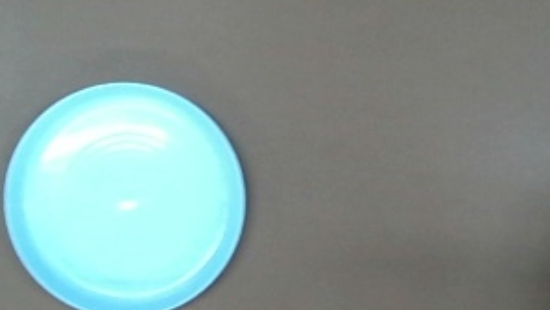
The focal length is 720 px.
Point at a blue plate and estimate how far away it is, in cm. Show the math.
Position in the image: (122, 200)
Endpoints: (4, 201), (244, 201)
Span in the image = 244 - 4 = 240 px
True span ~ 18.8 cm
Distance = focal length * true span / span in the image = 720 * 18.8 / 240 = 56.4 cm
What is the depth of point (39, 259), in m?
0.57
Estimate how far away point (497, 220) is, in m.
0.61
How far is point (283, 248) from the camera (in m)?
0.59
